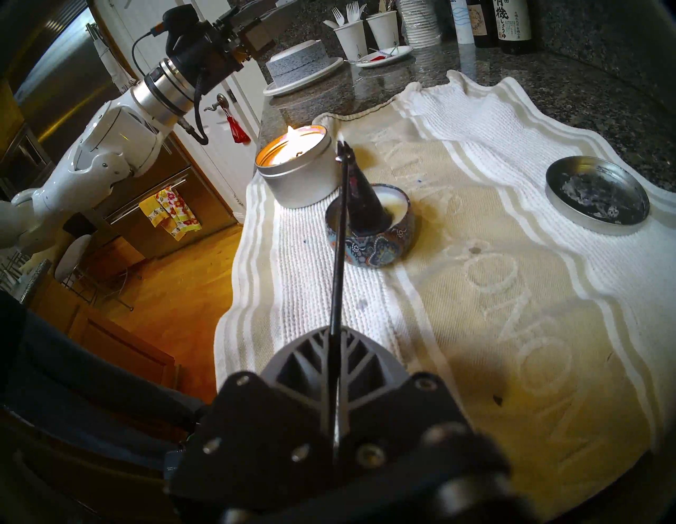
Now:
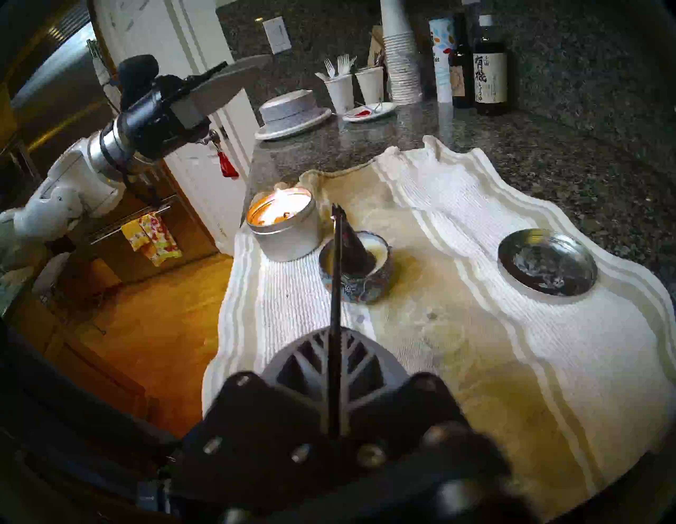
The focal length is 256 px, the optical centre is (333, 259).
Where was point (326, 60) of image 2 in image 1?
[334, 9]
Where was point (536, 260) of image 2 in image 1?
[587, 188]
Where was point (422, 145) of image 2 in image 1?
[446, 81]
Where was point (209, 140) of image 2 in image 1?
[217, 105]
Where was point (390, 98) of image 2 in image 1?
[406, 42]
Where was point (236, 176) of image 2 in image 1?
[247, 140]
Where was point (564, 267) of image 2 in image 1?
[616, 197]
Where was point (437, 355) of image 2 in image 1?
[485, 293]
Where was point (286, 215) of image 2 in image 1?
[299, 154]
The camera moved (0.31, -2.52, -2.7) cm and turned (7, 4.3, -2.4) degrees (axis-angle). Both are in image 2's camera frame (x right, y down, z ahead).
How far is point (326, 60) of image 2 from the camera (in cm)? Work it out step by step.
Same point in image 1: (334, 9)
Lens distortion: too large to triangulate
Estimated depth ≈ 82.9 cm
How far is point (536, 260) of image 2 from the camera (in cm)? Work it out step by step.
Same point in image 1: (587, 188)
Lens distortion: too large to triangulate
Estimated depth ≈ 20.1 cm
